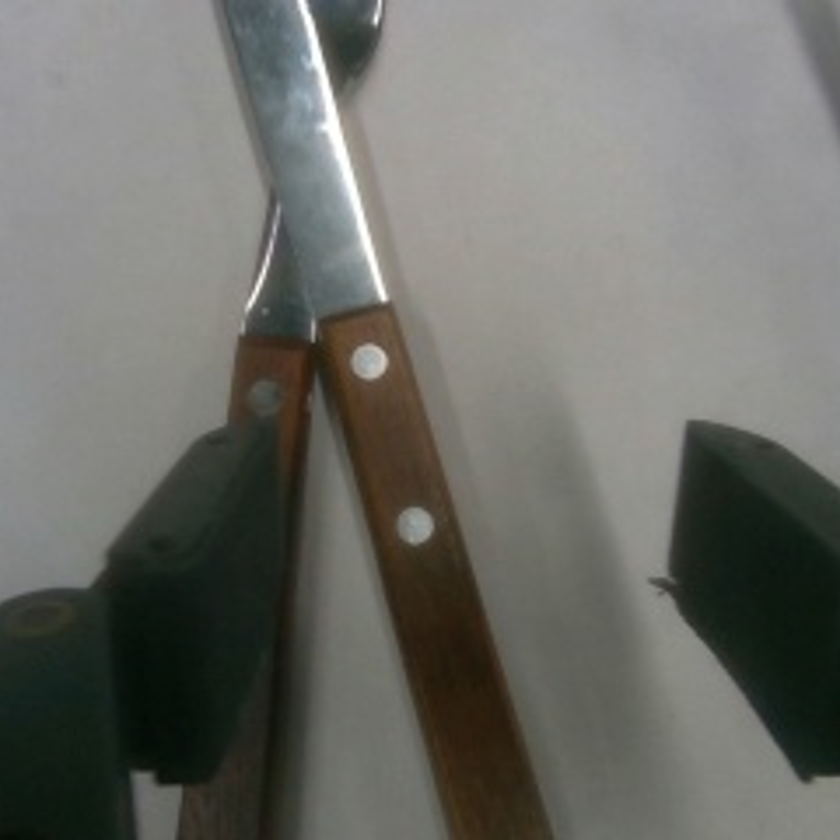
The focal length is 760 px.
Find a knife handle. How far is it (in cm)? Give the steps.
Pixel: (449, 652)
Edge pixels: (385, 593), (472, 567)
Size in pixels = sqrt((472 - 385)**2 + (593 - 567)**2) = 91 px
Actual size ~ 1.4 cm
Depth = focal length * actual size / size in pixels = 760 * 1.4 / 91 = 11.7 cm
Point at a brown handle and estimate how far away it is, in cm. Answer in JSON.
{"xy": [225, 806], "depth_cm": 9.9}
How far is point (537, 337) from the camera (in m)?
0.14
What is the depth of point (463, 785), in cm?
9.5
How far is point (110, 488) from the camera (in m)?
0.13
